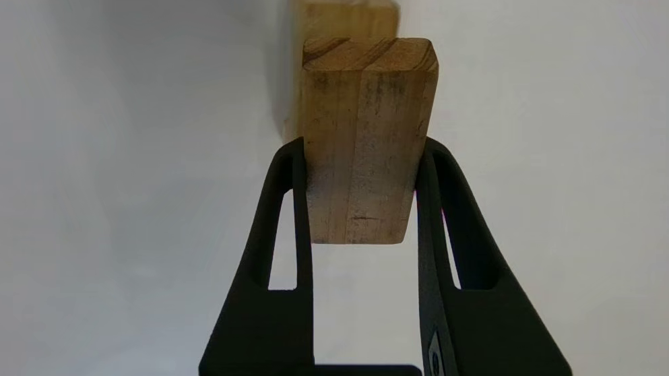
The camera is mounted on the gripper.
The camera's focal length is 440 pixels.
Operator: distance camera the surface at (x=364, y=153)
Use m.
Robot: 0.115 m
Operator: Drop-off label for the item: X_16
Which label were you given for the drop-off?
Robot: X_16
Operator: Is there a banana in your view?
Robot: No, there is no banana in view.
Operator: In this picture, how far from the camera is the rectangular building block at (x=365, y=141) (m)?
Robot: 0.113 m
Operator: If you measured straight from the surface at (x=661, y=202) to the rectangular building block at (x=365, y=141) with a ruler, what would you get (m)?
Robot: 0.216 m
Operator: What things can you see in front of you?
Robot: Two wooden blocks, black gripper fingers, a white surface
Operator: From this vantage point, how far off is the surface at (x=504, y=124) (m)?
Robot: 0.197 m
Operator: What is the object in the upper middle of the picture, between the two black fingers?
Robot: It is a rectangular wooden block.
